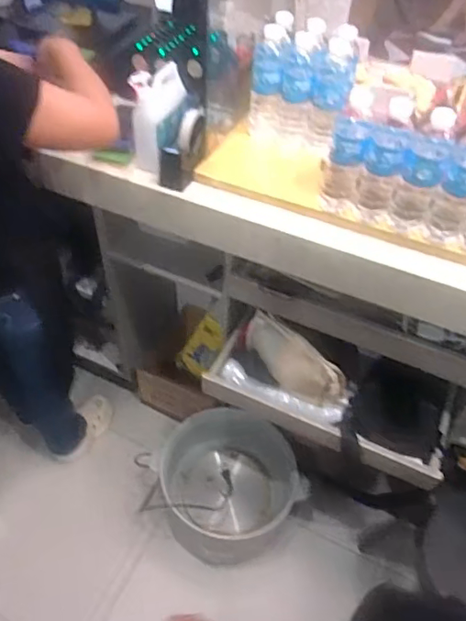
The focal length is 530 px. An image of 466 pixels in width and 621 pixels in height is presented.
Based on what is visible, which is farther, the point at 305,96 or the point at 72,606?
the point at 72,606

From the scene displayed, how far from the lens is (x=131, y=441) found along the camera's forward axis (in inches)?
67.75

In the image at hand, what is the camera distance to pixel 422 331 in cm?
112.5

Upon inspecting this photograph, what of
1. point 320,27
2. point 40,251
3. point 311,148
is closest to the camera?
point 320,27

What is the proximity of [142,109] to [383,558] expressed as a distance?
134.2cm

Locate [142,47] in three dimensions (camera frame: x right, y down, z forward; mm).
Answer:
(-211, -607, 1218)

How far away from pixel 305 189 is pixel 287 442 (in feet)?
2.447

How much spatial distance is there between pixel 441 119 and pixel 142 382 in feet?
3.929

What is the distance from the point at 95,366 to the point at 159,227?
29.74 inches

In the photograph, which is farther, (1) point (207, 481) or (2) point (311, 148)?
(1) point (207, 481)

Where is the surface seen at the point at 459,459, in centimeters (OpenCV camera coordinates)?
(52.3, 34.7, 126.5)

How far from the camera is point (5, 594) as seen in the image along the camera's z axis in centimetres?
139.9

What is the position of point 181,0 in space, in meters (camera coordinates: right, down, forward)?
(-0.143, -0.838, 1.439)

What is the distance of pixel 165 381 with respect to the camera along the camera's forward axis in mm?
1627

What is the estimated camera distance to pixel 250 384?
125.2 centimetres

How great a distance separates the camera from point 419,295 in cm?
106.0

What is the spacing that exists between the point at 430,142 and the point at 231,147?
0.440 m

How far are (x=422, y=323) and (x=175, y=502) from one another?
2.865 ft

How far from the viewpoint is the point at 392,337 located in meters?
1.164

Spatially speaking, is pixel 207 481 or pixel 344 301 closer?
pixel 344 301

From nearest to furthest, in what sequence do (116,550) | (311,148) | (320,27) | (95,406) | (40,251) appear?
1. (320,27)
2. (311,148)
3. (40,251)
4. (116,550)
5. (95,406)

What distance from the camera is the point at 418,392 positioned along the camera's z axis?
1239 mm

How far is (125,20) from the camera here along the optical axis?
4.203 feet
